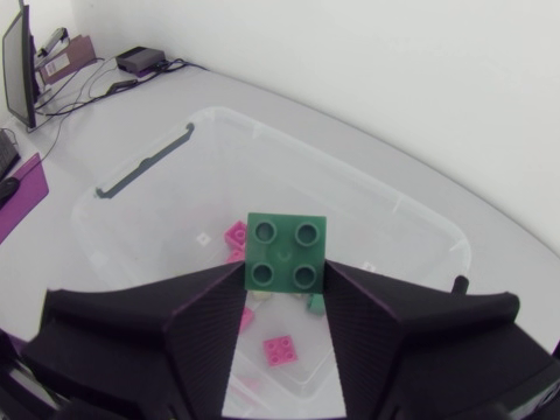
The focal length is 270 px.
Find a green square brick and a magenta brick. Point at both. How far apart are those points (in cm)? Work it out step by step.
Green square brick: pixel (284, 258), depth ~ 9.9 cm
Magenta brick: pixel (279, 345), depth ~ 25.4 cm
Offset across the image ~ 13.8 cm
Depth offset = 25.4 - 9.9 = 15.5 cm
Straight-line distance = sqrt(offset across the image**2 + depth offset**2) = sqrt(13.8**2 + 15.5**2) = 20.8 cm
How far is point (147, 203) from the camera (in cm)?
25.2
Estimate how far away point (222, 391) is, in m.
0.066
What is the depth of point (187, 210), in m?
0.305
